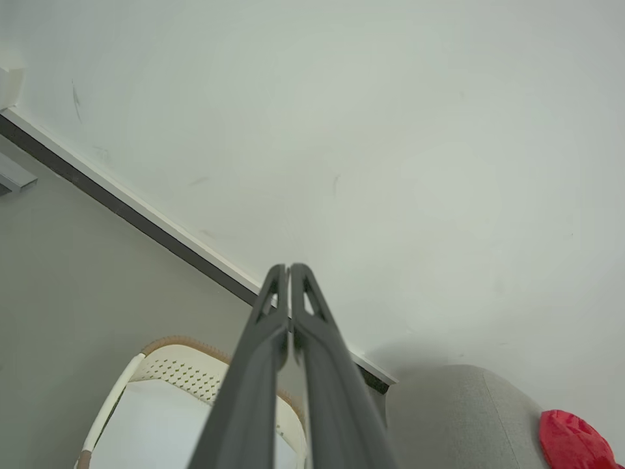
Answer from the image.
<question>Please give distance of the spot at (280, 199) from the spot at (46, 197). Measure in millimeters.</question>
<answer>432 millimetres</answer>
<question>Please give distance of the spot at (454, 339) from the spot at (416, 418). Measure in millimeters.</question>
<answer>233 millimetres</answer>
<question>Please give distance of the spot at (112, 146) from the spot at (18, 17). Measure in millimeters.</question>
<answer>242 millimetres</answer>
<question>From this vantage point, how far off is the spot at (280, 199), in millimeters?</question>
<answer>605 millimetres</answer>
